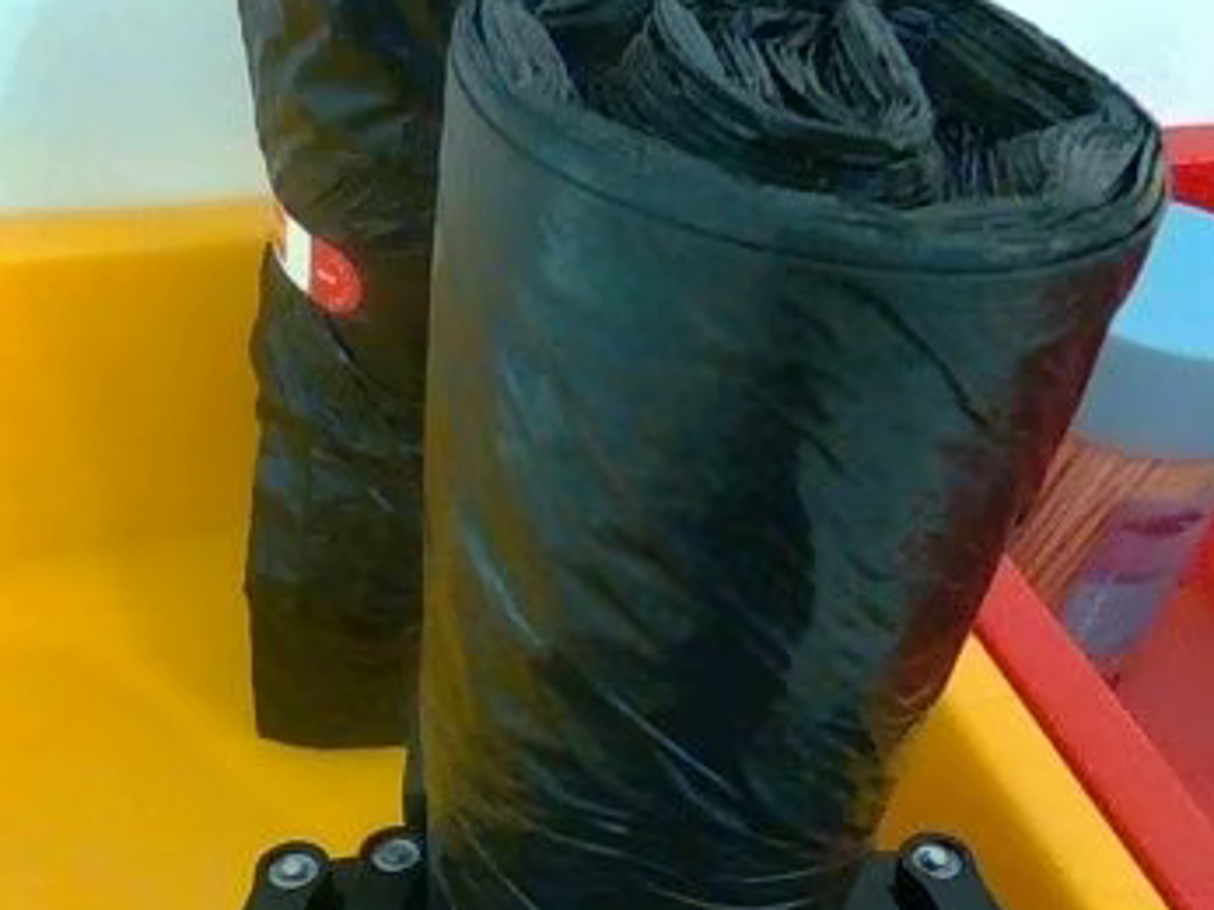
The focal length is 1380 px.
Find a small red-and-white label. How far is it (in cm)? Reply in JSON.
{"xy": [320, 267], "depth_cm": 19.3}
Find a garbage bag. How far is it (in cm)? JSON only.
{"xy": [792, 222], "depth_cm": 7.2}
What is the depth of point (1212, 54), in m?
0.29
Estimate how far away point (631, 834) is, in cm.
10.6
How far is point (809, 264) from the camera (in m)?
0.07
